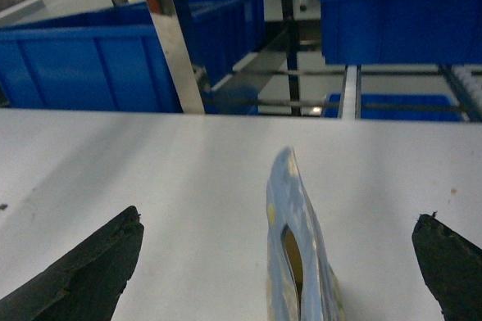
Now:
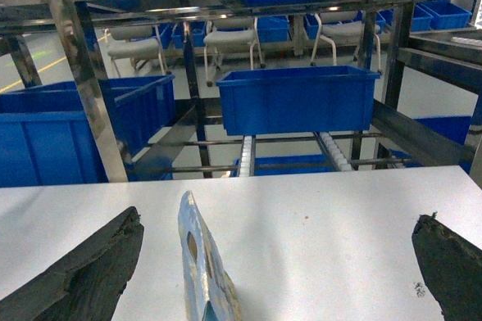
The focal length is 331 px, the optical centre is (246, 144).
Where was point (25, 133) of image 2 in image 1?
[97, 50]
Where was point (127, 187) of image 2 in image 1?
[203, 122]
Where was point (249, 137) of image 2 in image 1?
[354, 68]
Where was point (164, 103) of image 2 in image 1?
[252, 24]
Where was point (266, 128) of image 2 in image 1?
[377, 56]
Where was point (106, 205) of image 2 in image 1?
[178, 141]
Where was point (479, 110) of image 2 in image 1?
out of view
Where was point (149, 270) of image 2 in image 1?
[223, 236]
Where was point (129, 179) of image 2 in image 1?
[206, 111]
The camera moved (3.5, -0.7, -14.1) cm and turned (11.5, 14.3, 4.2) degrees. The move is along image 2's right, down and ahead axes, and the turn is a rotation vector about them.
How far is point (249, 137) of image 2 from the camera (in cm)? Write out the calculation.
Match in image 1: (354, 68)
Lens distortion: small
With the camera's turn undone = (354, 68) rotated by (-11.5, -14.3, -4.2) degrees = (263, 134)
Disparity in x = 263 - 249 = 14 px
Pixels from centre = 263 - 246 = 17 px
Depth = (focal length * move right - pixels from centre * move ahead) / disparity = (331 * 3.5 - 17 * (-14.1)) / 14 = (1158.5 - (-239.7)) / 14 = 1398.2 / 14 = 99.9 cm
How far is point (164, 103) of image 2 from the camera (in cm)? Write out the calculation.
Match in image 1: (252, 24)
Lens distortion: small
With the camera's turn undone = (252, 24) rotated by (-11.5, -14.3, -4.2) degrees = (163, 96)
Disparity in y = 96 - 103 = -7 px, too small to triangulate
Depth by eye ≈ 116.3 cm
